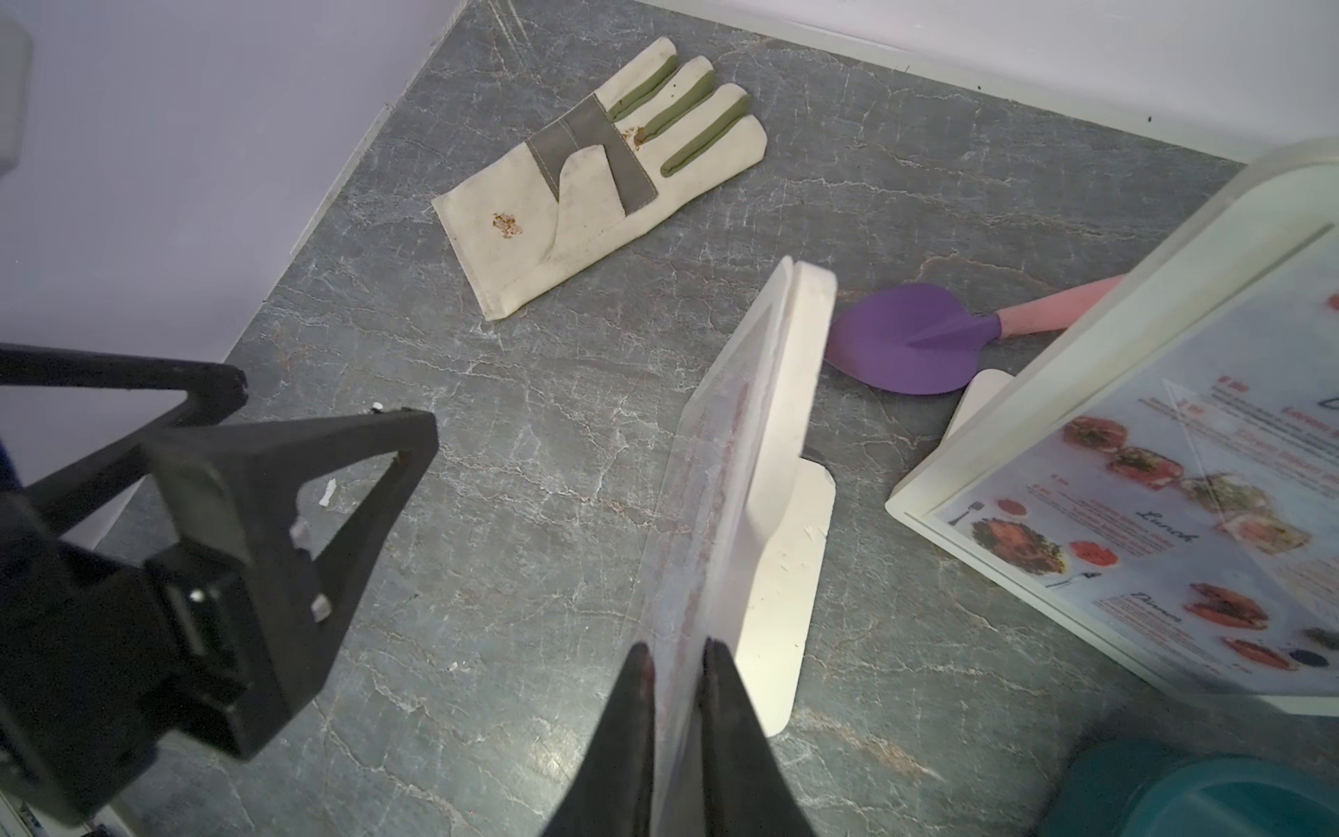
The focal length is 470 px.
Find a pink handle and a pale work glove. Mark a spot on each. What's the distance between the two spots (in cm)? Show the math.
Pink handle: at (1053, 312), depth: about 28.1 cm
Pale work glove: at (662, 134), depth: about 37.3 cm
Gap in the image plane: about 27.9 cm
Depth gap = 37.3 - 28.1 = 9.2 cm
Total distance = sqrt(gap in the image plane^2 + depth gap^2) = sqrt(27.9^2 + 9.2^2) = 29.4 cm
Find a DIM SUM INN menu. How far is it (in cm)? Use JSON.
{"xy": [1164, 515], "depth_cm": 17.0}
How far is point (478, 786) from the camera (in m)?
0.283
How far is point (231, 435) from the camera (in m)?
0.094
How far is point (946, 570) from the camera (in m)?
0.272
